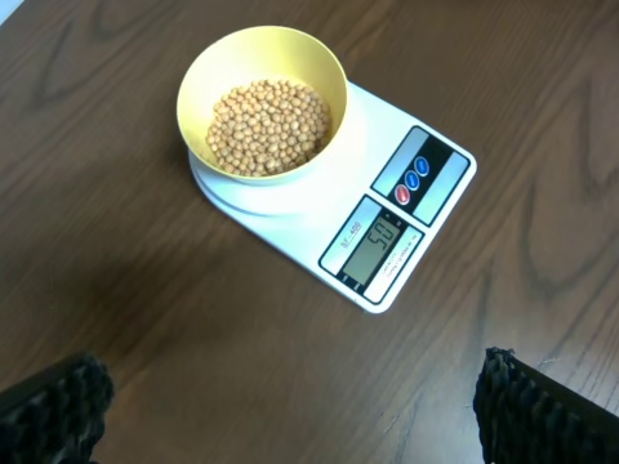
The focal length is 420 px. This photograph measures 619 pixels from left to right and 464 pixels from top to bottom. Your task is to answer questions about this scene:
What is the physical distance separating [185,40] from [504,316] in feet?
1.236

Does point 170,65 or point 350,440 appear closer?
point 350,440

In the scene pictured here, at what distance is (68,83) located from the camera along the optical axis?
1.305ft

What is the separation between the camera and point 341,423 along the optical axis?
295 mm

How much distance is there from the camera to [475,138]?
1.173 ft

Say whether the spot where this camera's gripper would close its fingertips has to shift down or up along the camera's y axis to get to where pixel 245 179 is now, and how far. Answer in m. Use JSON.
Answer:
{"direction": "up", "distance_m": 0.068}

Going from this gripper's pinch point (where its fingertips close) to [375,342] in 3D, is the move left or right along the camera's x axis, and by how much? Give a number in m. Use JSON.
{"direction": "right", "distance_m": 0.053}

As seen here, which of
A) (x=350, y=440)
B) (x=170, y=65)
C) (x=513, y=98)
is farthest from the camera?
(x=170, y=65)

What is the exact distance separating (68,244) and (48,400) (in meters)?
0.311

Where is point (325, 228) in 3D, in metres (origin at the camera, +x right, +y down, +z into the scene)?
(0.012, -0.002, 0.317)

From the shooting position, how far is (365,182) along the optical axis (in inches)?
12.90

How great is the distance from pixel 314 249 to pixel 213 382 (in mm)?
124

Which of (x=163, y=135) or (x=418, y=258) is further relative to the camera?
(x=163, y=135)

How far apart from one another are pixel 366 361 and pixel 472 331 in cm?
8.1

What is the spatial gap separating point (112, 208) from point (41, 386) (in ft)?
1.008

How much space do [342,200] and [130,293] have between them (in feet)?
0.604

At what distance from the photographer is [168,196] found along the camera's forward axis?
0.356 m

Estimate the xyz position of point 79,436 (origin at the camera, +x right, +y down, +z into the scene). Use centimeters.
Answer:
(-5.1, 4.5, 9.0)

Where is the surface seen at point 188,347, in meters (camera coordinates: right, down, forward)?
(-0.092, 0.088, 0.316)

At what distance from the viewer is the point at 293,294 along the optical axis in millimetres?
325

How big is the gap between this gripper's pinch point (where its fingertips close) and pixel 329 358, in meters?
0.223

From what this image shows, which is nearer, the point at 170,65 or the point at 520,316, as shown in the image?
the point at 520,316

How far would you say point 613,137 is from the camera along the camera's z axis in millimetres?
353

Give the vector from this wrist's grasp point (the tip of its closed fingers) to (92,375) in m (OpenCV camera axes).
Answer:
(-0.047, -0.001, 0.000)

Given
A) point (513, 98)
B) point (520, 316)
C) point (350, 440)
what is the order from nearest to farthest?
1. point (350, 440)
2. point (520, 316)
3. point (513, 98)

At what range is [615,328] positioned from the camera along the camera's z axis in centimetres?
30.7

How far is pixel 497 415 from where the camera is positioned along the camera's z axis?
9.7cm
